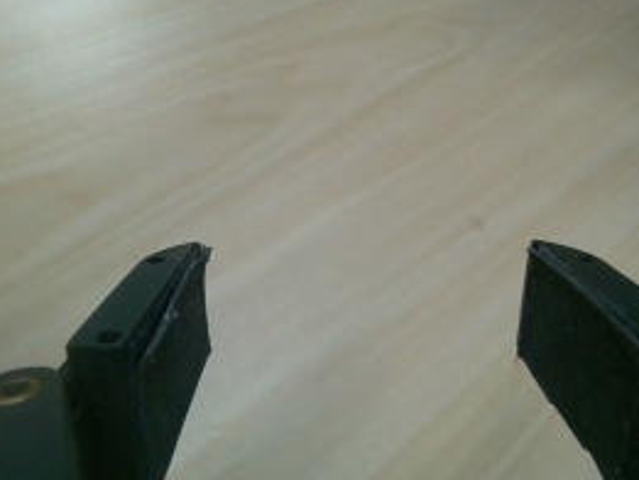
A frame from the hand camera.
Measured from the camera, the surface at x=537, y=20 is 0.30 m away.
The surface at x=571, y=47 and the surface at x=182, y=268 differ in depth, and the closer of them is the surface at x=182, y=268.
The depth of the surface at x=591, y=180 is 0.25 m.
